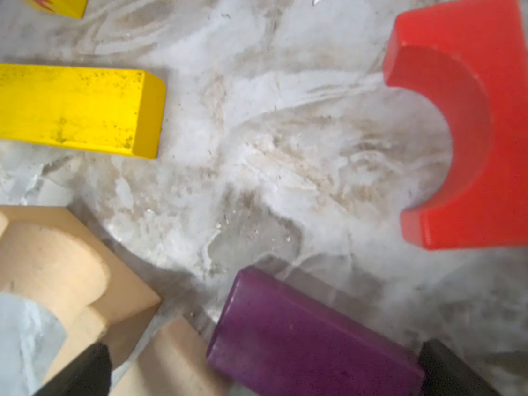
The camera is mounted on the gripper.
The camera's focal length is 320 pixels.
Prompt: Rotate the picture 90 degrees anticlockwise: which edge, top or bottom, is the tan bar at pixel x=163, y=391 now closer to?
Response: bottom

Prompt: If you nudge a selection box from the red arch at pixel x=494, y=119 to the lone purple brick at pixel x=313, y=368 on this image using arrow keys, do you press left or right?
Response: left

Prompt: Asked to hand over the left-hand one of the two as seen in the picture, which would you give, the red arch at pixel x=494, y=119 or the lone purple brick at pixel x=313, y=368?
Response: the lone purple brick

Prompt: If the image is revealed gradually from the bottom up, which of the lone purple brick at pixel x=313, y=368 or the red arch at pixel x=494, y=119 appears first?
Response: the lone purple brick

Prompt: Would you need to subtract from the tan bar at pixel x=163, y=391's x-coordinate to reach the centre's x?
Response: no

